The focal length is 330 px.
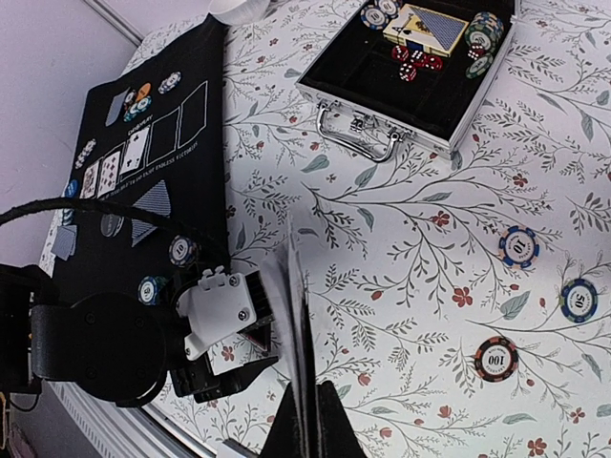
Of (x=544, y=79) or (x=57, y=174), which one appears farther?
(x=57, y=174)

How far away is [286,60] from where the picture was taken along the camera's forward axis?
0.437m

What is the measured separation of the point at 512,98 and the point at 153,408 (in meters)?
0.580

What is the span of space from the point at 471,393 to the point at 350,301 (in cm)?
14.2

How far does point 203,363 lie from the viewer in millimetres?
228

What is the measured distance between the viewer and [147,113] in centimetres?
55.1

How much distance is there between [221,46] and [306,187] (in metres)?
0.348

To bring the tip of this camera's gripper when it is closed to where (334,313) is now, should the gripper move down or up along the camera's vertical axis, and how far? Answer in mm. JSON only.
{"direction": "down", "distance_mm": 30}

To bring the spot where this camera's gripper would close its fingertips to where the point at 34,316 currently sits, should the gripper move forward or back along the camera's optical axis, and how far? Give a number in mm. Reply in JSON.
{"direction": "forward", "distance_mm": 21}

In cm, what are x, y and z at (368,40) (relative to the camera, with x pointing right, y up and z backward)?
(8.1, 24.4, -37.3)

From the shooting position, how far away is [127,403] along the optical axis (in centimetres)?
13.9

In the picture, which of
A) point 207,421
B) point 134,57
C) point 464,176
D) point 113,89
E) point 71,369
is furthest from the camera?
point 134,57

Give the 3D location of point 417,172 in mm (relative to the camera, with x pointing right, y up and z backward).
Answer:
(111, 55, -311)

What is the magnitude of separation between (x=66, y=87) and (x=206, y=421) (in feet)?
2.706

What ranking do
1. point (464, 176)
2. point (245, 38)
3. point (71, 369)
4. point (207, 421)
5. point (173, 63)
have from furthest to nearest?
1. point (173, 63)
2. point (245, 38)
3. point (207, 421)
4. point (464, 176)
5. point (71, 369)

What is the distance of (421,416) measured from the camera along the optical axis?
0.242 m

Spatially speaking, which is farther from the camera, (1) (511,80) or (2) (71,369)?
(1) (511,80)

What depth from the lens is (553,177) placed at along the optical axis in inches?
9.88

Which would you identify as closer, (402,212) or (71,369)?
(71,369)

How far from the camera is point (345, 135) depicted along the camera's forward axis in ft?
1.175

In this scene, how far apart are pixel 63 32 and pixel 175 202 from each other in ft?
2.090

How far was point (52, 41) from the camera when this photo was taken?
0.542 metres

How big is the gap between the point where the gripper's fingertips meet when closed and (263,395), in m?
0.251

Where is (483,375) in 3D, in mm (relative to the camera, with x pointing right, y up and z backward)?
(151, -127, -231)

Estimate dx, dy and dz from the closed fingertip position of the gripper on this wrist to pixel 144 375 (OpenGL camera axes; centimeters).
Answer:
(-8.4, -2.3, -4.7)

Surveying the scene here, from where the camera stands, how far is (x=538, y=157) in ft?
0.859

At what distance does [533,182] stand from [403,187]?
0.133 meters
